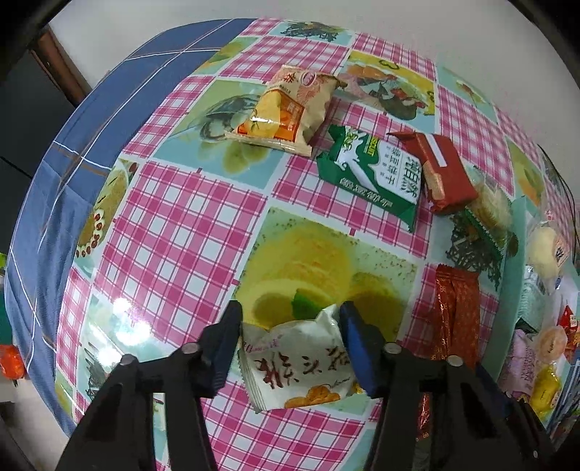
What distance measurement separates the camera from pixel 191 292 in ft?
0.455

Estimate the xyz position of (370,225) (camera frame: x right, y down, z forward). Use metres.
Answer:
(0.057, -0.017, 0.148)

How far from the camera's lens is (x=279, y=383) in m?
0.097

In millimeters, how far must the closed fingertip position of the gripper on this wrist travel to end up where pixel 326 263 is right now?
37

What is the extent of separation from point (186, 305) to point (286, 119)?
144 millimetres

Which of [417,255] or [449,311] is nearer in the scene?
[449,311]

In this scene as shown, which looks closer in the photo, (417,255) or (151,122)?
(417,255)

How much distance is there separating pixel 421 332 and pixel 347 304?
76 millimetres

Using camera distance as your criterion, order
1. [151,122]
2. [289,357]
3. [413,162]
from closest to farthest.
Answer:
[289,357], [413,162], [151,122]

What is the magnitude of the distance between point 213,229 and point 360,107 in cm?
17.2

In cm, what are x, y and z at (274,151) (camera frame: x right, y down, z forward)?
(-1.1, -7.6, 16.2)

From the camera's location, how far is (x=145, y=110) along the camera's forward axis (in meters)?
0.182

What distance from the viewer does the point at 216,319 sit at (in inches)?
5.31

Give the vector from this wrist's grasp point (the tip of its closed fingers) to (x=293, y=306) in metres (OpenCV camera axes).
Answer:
(0.003, 0.001, 0.007)

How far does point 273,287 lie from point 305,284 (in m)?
0.020

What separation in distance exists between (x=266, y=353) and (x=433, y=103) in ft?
0.958

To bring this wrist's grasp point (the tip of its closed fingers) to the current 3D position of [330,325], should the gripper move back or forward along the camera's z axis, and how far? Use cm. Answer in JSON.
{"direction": "back", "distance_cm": 2.5}

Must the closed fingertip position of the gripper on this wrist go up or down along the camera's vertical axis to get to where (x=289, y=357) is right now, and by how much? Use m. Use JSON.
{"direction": "down", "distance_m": 0.018}

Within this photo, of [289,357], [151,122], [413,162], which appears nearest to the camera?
[289,357]

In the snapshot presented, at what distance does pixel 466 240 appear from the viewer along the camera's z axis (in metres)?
0.146

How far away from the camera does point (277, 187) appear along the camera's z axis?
15.4cm

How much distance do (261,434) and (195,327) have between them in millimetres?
89

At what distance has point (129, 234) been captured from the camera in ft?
0.486

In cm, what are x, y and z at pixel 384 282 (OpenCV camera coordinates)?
(6.4, 2.2, 14.0)

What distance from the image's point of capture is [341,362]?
10.0 cm

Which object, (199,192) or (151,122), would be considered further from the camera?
(151,122)

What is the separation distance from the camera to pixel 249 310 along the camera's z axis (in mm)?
137
